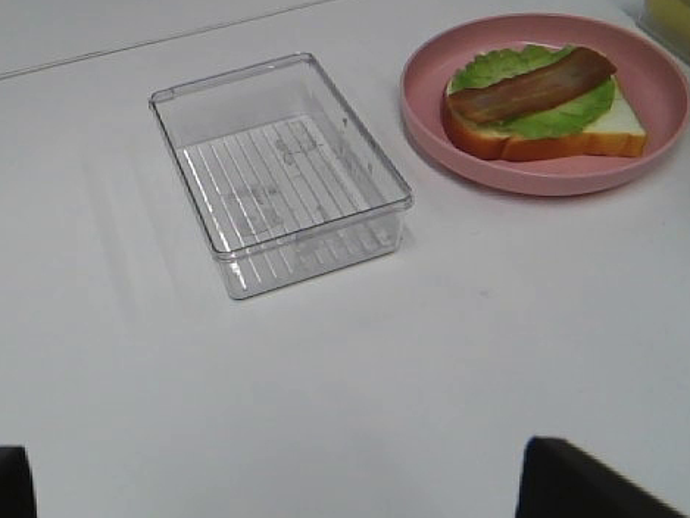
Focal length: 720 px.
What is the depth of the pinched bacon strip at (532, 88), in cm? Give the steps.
Actual span ≈ 12.1 cm
Endpoints: (462, 114), (607, 62)
Span in the image = √((607 - 462)² + (114 - 62)²) = 154 px
Depth = focal length × actual span / span in the image = 720 × 12.1 / 154 = 56.6 cm
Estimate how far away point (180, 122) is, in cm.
57.1
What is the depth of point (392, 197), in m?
0.486
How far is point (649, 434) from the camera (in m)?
0.392
